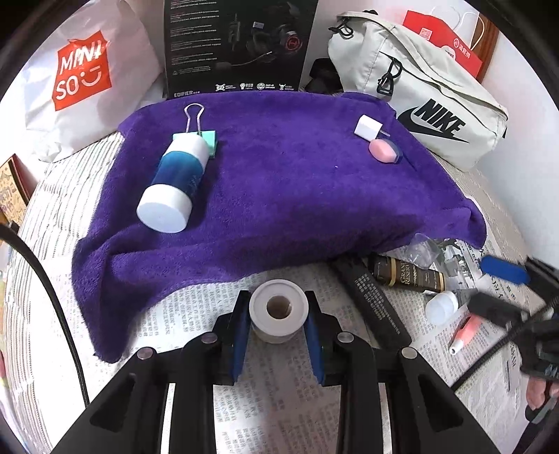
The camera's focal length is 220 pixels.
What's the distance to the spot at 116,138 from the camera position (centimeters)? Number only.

20.3

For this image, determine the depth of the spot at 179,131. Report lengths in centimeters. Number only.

19.7

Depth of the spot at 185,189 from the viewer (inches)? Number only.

5.0

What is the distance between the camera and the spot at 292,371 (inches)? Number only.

4.3

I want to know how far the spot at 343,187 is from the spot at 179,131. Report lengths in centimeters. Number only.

18.3

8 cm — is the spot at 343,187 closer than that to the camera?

no

